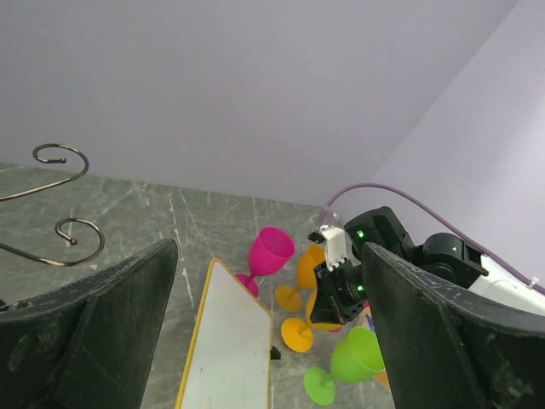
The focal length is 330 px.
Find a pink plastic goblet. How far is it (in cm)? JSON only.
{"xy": [271, 256], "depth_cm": 64.4}
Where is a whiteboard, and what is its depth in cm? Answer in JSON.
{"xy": [226, 372], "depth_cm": 50.4}
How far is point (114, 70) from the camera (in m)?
0.64
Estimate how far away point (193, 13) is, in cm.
61.2
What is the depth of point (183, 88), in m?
0.71
